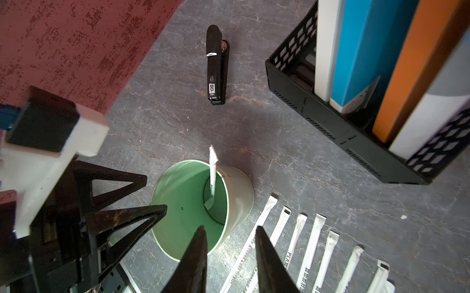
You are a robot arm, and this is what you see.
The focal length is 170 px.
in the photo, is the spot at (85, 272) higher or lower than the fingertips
lower
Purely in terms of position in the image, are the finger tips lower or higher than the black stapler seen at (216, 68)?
lower
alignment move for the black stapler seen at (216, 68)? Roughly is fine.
left: 3 centimeters; up: 7 centimeters
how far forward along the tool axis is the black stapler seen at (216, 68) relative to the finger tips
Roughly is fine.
about 31 centimeters
